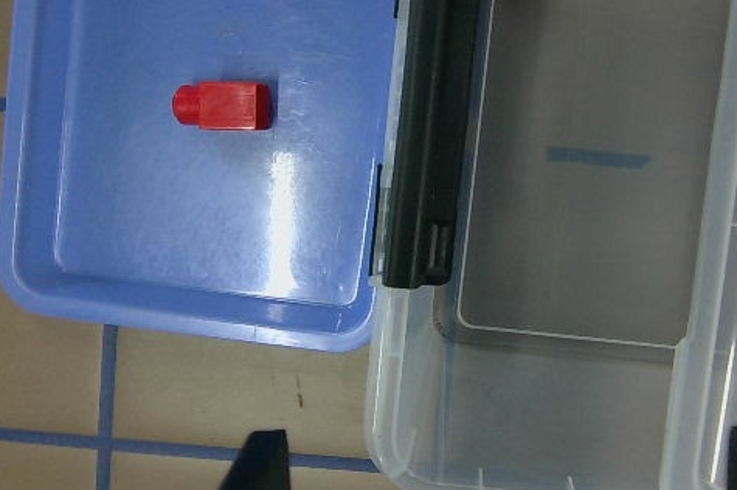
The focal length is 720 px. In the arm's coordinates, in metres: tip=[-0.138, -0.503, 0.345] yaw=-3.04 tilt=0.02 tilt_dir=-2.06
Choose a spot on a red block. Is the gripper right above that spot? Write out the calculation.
Red block: at (227, 106)
Where the gripper would land: (469, 217)
Gap right in the picture ≈ -0.157 m
Gap up in the picture ≈ 0.078 m
Picture right, in the arm's axes = (cos(yaw), sin(yaw)) = (cos(-3.04), sin(-3.04)) = (-0.995, -0.101)
Picture up, in the arm's axes = (-sin(yaw), cos(yaw)) = (0.101, -0.995)
Move = gap right * picture right + gap up * picture up = -0.157 * (-0.995, -0.101) + 0.078 * (0.101, -0.995) = (0.164, -0.062) m
Target = tip + move = (-0.138, -0.503) + (0.164, -0.062) = (0.026, -0.565) m
Length of the move = sqrt(0.164^2 + (-0.062)^2) = 0.175 m
Lined up (within 0.02 m)? 0.175 >= 0.02, so no
